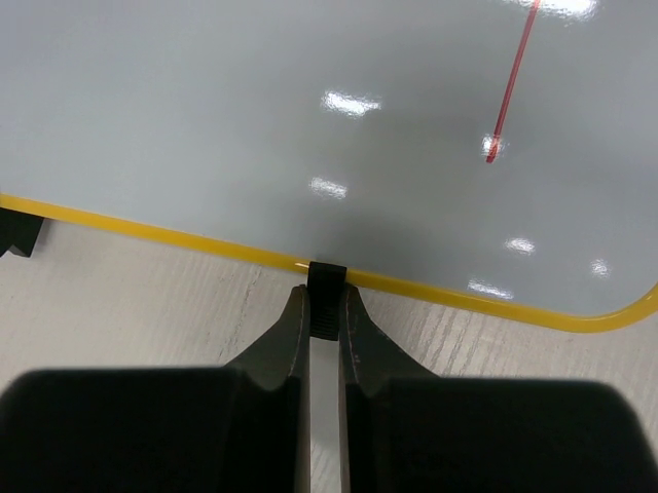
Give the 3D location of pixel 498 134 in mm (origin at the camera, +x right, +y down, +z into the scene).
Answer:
(68, -48, 162)

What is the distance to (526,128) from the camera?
160mm

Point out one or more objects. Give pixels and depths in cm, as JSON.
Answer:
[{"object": "board", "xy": [308, 103], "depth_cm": 17.0}]

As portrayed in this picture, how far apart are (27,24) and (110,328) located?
5.72 inches

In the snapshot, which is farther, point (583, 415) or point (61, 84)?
point (61, 84)

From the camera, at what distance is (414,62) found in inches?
6.40

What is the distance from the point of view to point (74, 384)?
1.31 inches

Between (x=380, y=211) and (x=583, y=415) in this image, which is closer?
(x=583, y=415)

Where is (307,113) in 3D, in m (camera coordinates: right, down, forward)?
(-0.009, -0.059, 0.170)

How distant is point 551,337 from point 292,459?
0.439ft

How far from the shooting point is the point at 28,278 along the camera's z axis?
189 mm

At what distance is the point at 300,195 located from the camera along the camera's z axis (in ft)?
0.564

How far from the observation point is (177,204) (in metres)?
0.178

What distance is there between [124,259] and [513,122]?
0.586 ft

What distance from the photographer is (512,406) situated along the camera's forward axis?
1.27 inches

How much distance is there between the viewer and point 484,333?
6.30 inches

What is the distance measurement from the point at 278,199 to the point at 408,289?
0.067 m
